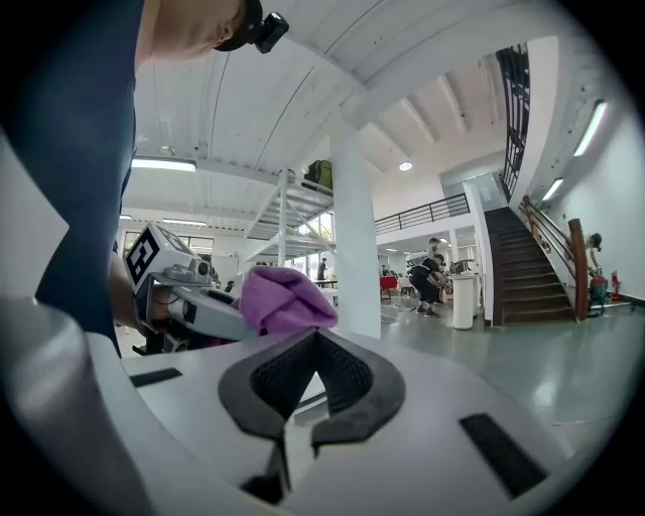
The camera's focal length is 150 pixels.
### Does pixel (430, 212) fall at a range of less than 3 meters from the camera?
No.

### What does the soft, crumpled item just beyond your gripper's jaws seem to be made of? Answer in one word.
Fabric

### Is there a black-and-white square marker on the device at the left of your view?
Yes, the white device at the left has a black-and-white square marker on it.

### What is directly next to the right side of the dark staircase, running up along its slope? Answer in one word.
Railing

### Is the distance from the camera to pixel (277, 116) greater than the distance to the cloth at (283, 299)?
Yes.

